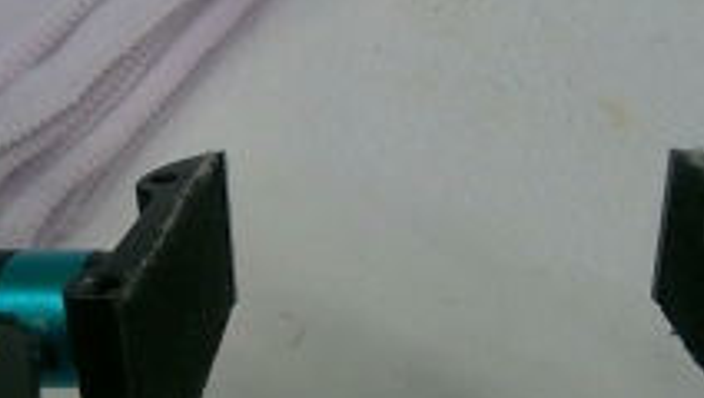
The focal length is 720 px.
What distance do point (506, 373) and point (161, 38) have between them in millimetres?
122

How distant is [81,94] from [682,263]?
0.137 m

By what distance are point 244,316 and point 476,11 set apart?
0.113 metres

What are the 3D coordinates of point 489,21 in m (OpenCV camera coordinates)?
(0.040, -0.051, 0.204)

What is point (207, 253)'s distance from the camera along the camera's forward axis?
9.2 cm

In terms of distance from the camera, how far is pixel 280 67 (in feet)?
0.646

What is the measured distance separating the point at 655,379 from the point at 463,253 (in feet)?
0.151

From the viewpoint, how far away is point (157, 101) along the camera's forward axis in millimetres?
186

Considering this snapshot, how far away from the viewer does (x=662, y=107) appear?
7.17 inches

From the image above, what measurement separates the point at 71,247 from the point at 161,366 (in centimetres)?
10.2

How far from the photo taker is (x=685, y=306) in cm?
9.4

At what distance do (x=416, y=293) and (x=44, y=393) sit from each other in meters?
0.074

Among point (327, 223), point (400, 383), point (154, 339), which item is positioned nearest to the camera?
point (154, 339)

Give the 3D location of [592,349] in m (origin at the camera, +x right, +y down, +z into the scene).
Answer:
(0.048, 0.030, 0.144)

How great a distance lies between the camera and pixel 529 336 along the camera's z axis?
5.77 inches

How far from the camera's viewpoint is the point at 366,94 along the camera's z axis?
189 mm

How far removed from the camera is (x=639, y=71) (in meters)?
0.191

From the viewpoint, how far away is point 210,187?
95mm

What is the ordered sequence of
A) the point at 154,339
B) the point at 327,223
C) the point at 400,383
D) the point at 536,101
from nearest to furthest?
1. the point at 154,339
2. the point at 400,383
3. the point at 327,223
4. the point at 536,101

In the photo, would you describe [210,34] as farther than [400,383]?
Yes

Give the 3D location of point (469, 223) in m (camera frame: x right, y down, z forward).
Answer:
(0.027, 0.006, 0.164)

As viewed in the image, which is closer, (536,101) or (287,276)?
(287,276)

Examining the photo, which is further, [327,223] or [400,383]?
[327,223]
